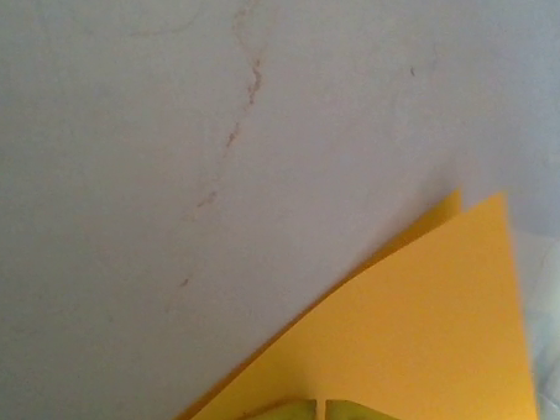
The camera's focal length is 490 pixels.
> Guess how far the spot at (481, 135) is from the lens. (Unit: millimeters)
about 129 millimeters
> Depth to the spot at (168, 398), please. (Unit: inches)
about 2.8 inches
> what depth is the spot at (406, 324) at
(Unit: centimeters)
about 11.3 centimeters
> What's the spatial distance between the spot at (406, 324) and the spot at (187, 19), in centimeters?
about 8.3 centimeters
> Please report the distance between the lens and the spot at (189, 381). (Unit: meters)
about 0.072 meters
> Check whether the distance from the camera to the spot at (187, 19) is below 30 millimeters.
no
